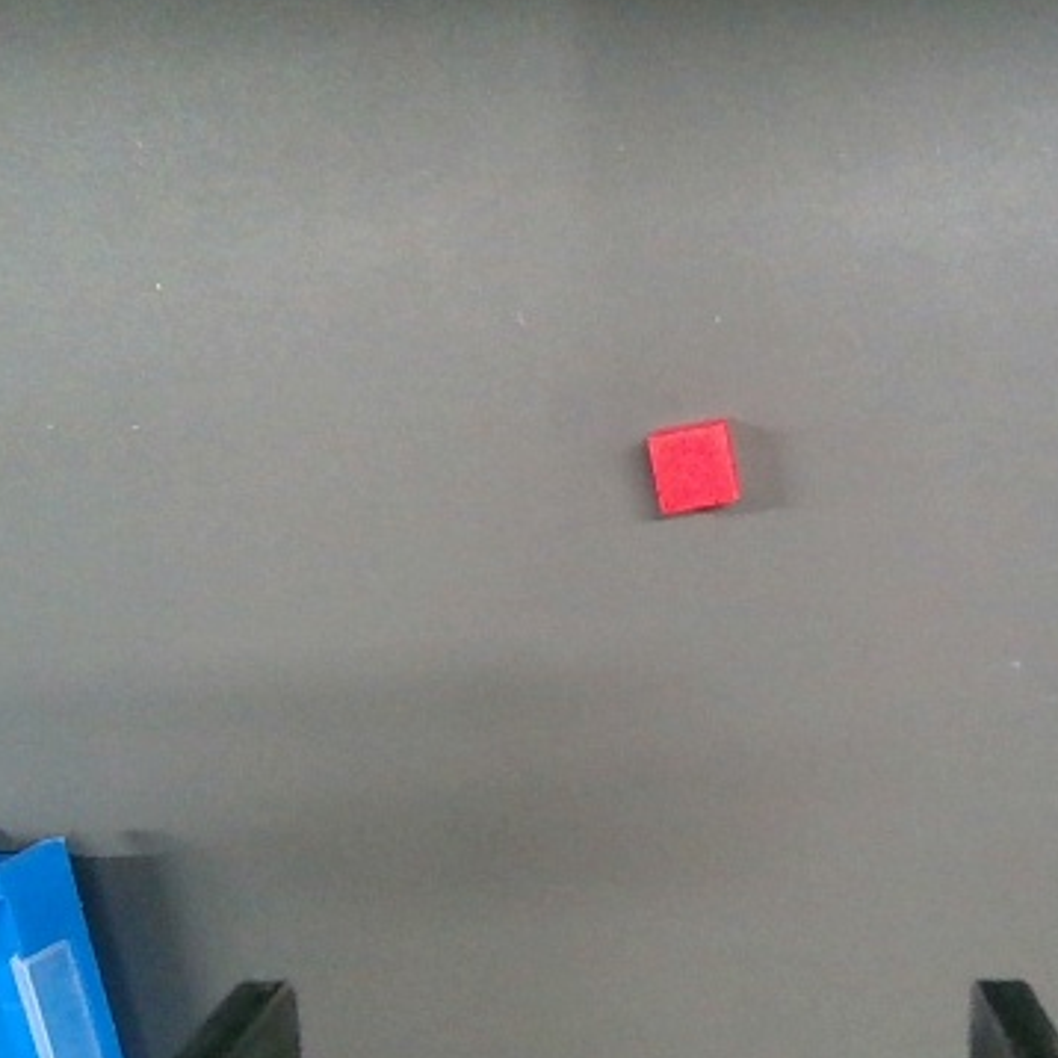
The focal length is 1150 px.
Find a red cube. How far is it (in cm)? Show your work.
Pixel: (695, 465)
Edges: (687, 427), (701, 509)
Size in the image = sqrt((701 - 687)^2 + (509 - 427)^2) = 83 px
True size: about 3.8 cm
Depth = focal length * true size / size in the image = 1150 * 3.8 / 83 = 52.7 cm
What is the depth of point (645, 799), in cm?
59.0
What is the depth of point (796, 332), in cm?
53.2
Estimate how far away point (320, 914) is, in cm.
61.9
